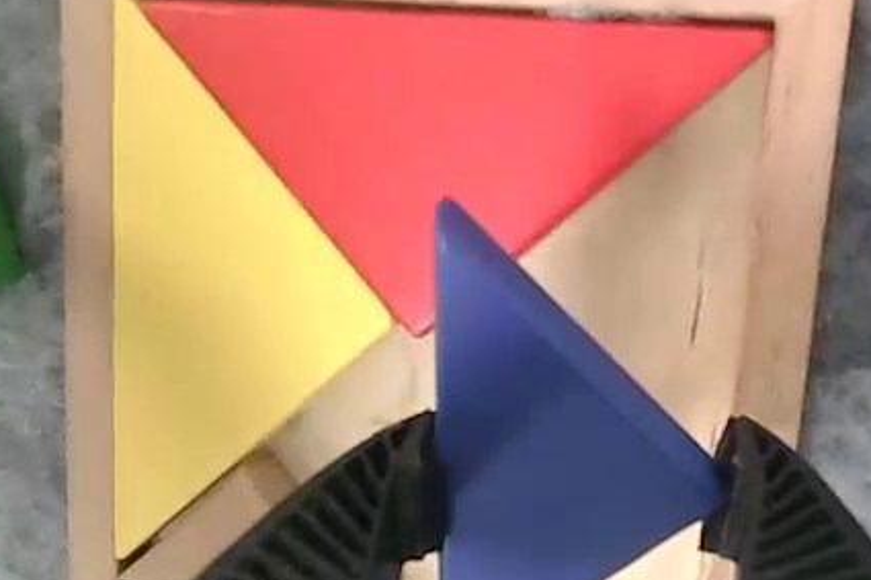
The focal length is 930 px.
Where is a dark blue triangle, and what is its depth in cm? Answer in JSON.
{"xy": [570, 472], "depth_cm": 11.7}
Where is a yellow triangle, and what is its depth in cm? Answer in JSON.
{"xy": [242, 308], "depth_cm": 15.7}
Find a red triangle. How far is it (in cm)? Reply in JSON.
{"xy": [384, 113], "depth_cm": 14.6}
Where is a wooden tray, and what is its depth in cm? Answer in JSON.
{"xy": [708, 228], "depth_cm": 14.4}
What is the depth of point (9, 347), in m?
0.18
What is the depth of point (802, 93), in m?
0.14
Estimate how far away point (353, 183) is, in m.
0.15
